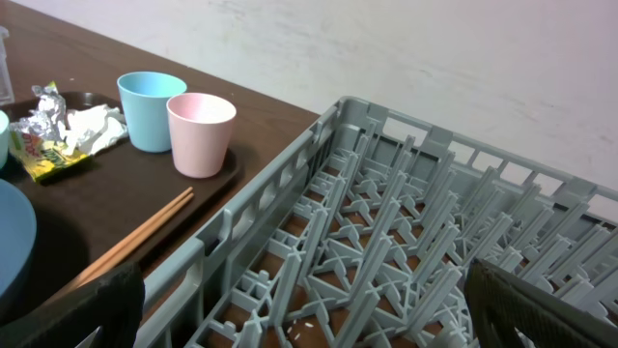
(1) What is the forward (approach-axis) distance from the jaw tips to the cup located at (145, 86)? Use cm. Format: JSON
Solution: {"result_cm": 32.7}
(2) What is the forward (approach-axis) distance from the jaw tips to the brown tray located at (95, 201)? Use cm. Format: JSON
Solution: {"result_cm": 20.1}
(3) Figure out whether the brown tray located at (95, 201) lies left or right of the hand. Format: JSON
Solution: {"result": "left"}
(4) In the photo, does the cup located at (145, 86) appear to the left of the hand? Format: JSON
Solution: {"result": true}
